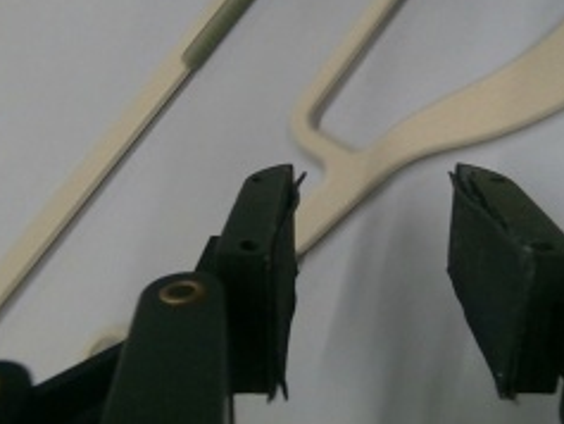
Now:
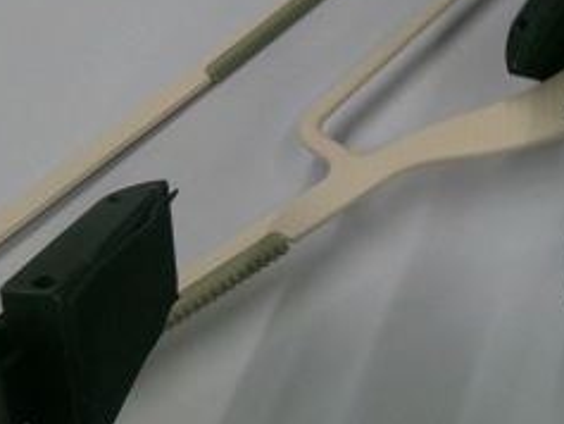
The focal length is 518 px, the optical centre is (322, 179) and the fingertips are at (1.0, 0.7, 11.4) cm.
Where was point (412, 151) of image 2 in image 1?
[402, 142]
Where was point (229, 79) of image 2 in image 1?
[206, 65]
